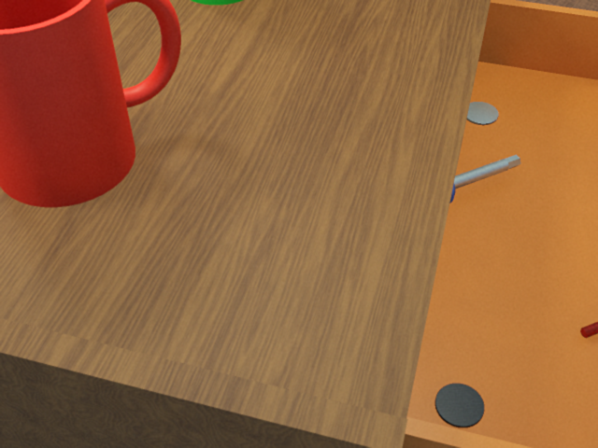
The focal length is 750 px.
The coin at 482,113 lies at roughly 540 millimetres from the camera.
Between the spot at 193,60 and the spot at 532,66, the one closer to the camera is the spot at 193,60.
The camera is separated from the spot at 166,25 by 368 millimetres.
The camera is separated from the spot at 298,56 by 452 millimetres.
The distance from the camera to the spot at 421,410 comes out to 379 millimetres.
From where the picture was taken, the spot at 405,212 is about 363 millimetres away.
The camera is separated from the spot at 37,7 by 360 millimetres.
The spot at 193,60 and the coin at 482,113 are 216 millimetres apart.
